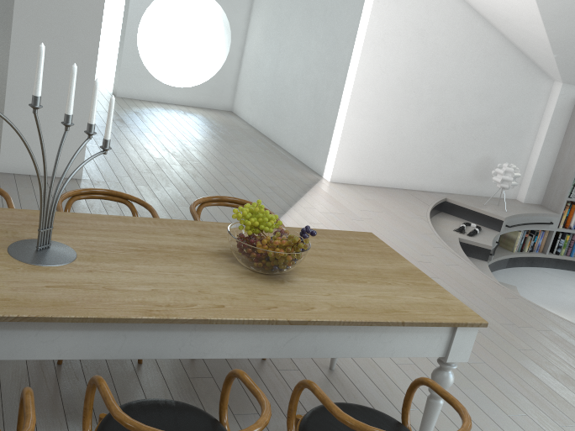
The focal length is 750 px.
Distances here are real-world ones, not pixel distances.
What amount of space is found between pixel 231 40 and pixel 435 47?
11.7 feet

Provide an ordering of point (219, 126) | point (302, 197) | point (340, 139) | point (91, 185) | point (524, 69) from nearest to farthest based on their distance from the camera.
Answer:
point (91, 185) < point (302, 197) < point (340, 139) < point (524, 69) < point (219, 126)

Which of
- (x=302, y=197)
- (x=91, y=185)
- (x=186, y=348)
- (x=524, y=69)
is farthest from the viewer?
(x=524, y=69)

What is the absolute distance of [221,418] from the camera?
104 inches

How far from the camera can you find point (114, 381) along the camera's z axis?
3.56 meters

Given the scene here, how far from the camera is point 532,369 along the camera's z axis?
476 cm

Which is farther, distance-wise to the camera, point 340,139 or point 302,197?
point 340,139

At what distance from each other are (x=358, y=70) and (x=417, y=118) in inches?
37.9

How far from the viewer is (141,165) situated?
727 cm

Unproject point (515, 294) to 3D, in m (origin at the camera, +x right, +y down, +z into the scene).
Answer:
(1.81, 0.63, 6.07)

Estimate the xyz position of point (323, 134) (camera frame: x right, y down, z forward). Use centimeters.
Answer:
(40, -91, 845)

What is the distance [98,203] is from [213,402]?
281 cm

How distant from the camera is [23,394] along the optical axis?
2154mm

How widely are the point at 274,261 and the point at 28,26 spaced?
3885 mm

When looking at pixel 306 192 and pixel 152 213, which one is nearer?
pixel 152 213

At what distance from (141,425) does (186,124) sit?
7702 millimetres

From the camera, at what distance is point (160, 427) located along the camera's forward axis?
2.48 metres

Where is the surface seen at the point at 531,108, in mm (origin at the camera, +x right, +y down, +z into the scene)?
(2855, -1252, 8957)

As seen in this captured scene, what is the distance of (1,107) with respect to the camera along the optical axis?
249 inches

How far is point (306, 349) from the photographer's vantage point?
9.55ft

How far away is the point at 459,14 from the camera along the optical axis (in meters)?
8.12

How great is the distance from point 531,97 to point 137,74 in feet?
17.0
